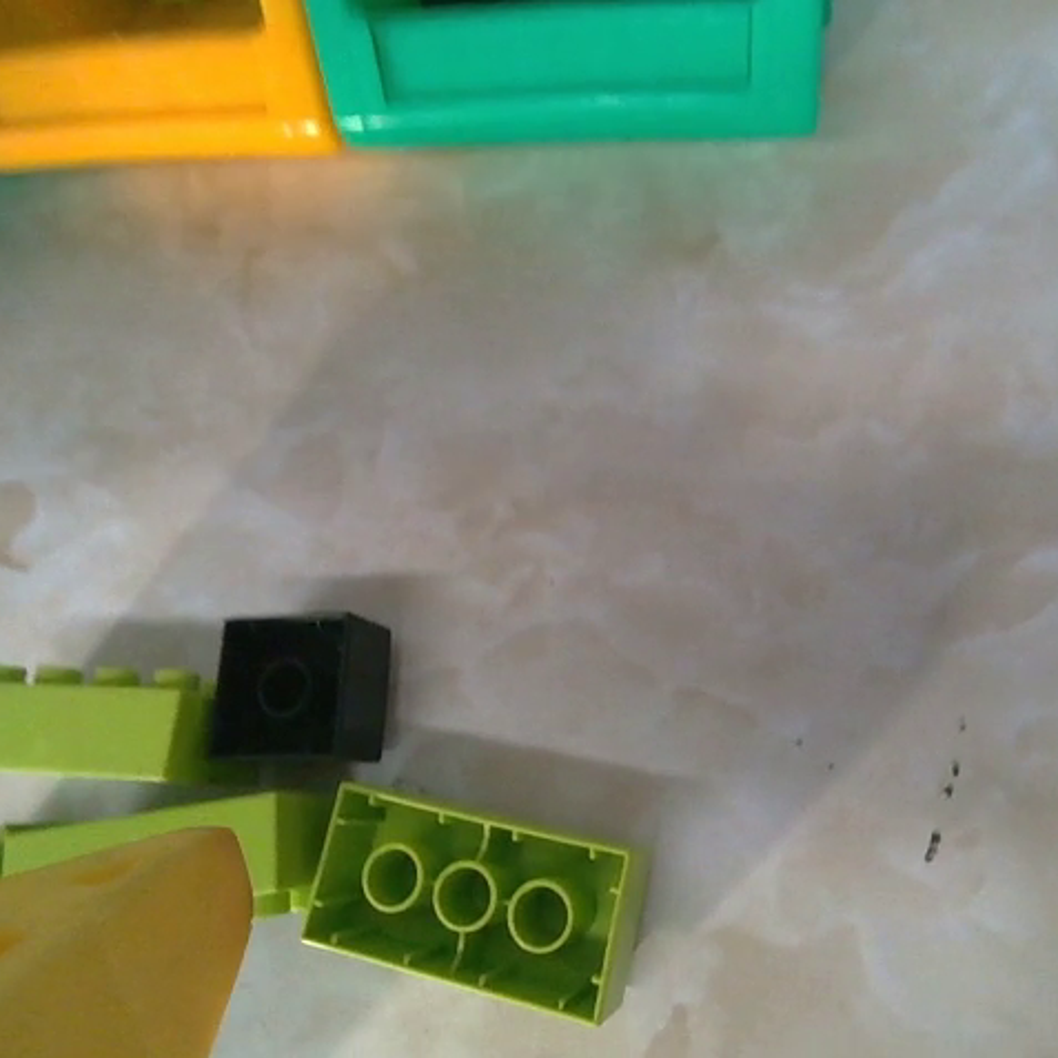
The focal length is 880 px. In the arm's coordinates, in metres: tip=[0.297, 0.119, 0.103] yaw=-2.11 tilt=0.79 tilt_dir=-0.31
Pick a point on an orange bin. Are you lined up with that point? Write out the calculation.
Orange bin: at (58, 83)
Going straight down, the gripper lands at: (761, 849)
Gap right in the picture: about -0.174 m
Gap up in the picture: about 0.193 m
Picture right, in the arm's axes = (cos(yaw), sin(yaw)) = (cos(-2.11), sin(-2.11)) = (-0.513, -0.858)
Picture up, in the arm's axes = (-sin(yaw), cos(yaw)) = (0.858, -0.513)
Move = gap right * picture right + gap up * picture up = -0.174 * (-0.513, -0.858) + 0.193 * (0.858, -0.513) = (0.255, 0.050) m
Goal = tip + move = (0.297, 0.119) + (0.255, 0.050) = (0.552, 0.169) m
Length of the move = sqrt(0.255^2 + 0.050^2) = 0.260 m
Lined up (within 0.02 m)? 0.260 >= 0.02, so no
